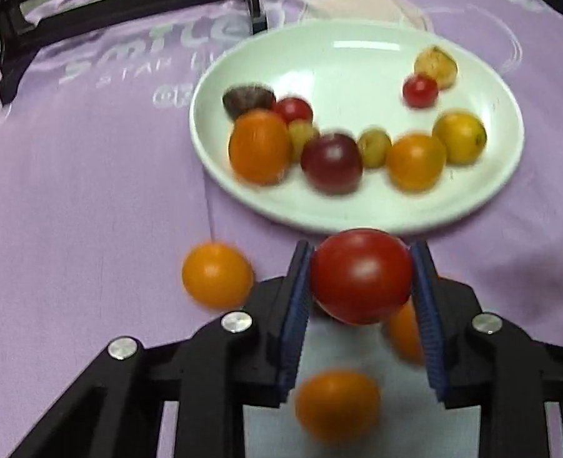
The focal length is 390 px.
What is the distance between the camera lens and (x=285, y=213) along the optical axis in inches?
8.17

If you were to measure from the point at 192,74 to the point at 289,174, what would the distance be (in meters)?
0.165

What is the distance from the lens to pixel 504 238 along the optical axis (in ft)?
0.718

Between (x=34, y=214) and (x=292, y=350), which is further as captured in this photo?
(x=34, y=214)

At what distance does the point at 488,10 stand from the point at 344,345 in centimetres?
43.9

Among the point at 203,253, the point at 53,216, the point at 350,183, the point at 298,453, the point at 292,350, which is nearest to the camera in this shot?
the point at 292,350

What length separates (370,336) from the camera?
0.197 meters

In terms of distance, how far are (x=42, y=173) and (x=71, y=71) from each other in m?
0.168

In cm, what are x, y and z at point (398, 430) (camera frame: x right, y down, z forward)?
(5.1, 10.3, 16.7)

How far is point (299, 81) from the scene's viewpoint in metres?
0.323

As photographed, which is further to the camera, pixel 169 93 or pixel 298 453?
pixel 169 93

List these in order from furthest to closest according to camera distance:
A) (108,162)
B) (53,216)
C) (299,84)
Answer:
(299,84)
(108,162)
(53,216)

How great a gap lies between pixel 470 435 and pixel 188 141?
0.897 feet

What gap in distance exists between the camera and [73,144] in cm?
30.4

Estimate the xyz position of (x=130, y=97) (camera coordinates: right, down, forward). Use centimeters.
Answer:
(-14.8, -11.5, 33.0)

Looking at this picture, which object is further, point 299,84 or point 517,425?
point 299,84

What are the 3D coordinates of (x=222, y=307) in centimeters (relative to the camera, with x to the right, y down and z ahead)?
(-3.2, 4.2, 20.1)

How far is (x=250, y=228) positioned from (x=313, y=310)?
67mm

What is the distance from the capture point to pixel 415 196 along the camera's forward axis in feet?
0.785

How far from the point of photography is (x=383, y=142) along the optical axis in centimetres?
24.1

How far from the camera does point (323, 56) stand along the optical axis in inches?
13.17

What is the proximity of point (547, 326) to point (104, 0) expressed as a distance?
1.783 ft

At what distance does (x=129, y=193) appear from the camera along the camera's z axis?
0.269 m
